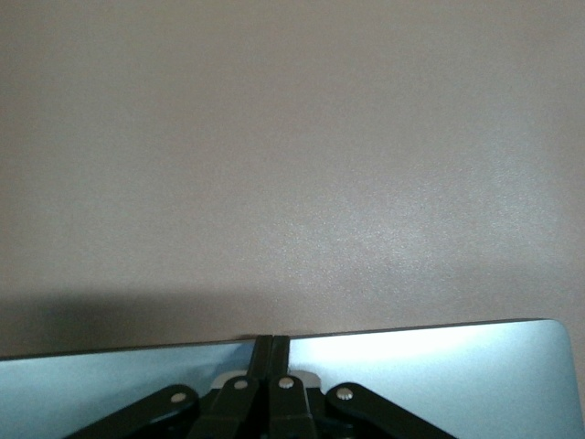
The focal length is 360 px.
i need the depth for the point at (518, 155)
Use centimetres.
20.4 centimetres.

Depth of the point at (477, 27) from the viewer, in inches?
8.4 inches.

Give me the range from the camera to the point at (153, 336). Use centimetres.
16.4 centimetres.

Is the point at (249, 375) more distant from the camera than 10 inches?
No.

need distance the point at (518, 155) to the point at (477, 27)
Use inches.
3.2 inches.

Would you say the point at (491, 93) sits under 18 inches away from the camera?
Yes.

